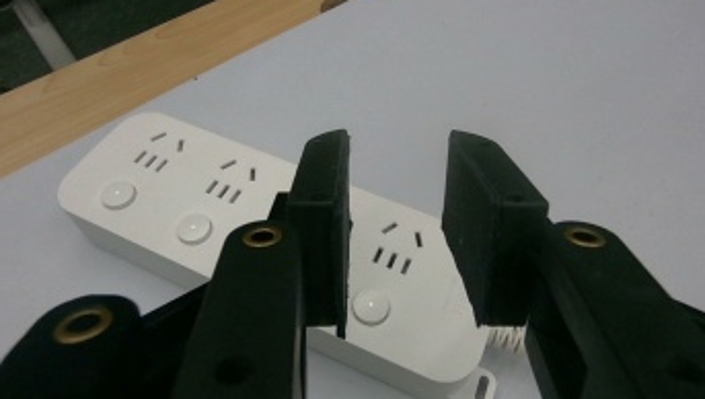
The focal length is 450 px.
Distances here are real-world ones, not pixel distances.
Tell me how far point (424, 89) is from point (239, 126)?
0.399 feet

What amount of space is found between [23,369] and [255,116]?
0.775 feet

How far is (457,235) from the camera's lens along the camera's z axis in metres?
0.102

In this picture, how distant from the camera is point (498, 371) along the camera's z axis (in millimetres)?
194

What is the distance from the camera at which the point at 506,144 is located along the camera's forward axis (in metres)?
0.266

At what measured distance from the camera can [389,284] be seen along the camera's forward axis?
0.603 ft

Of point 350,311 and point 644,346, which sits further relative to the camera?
point 350,311

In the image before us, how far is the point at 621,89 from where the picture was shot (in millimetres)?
293

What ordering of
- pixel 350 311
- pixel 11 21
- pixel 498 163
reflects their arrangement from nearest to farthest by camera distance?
pixel 498 163, pixel 350 311, pixel 11 21

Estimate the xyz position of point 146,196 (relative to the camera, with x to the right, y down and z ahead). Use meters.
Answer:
(-0.095, -0.002, 0.209)

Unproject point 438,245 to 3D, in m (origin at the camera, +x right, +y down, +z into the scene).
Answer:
(0.038, 0.020, 0.193)

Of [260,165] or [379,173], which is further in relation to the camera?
[379,173]

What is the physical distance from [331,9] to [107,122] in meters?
0.180

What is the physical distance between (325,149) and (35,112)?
29.9 cm

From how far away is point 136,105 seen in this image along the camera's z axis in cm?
31.1

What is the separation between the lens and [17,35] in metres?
1.415

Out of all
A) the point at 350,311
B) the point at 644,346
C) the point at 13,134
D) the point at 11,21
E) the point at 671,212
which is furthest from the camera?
the point at 11,21

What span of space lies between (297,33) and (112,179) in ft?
0.568

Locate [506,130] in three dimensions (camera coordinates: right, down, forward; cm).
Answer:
(9.6, -4.3, 27.2)

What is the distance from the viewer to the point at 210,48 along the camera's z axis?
1.131 ft

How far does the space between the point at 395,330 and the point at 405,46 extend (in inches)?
8.56

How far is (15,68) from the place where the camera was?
4.370ft

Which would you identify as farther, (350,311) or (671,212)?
(671,212)
